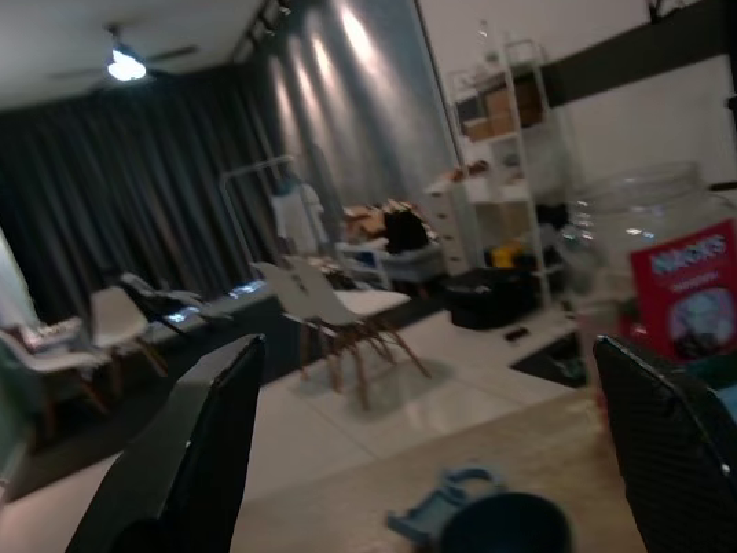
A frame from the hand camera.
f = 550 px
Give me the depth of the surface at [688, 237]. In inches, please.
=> I'd estimate 18.4 inches.
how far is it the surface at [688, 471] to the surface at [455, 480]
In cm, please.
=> That's roughly 50.7 centimetres.
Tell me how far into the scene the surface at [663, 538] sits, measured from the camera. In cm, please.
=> The camera is 8.2 centimetres from the surface at [663, 538].
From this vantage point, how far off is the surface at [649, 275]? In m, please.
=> 0.468 metres from the camera.
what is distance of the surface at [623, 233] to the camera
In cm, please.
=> Roughly 48.1 centimetres from the viewpoint.
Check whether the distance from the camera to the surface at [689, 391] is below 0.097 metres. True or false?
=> true
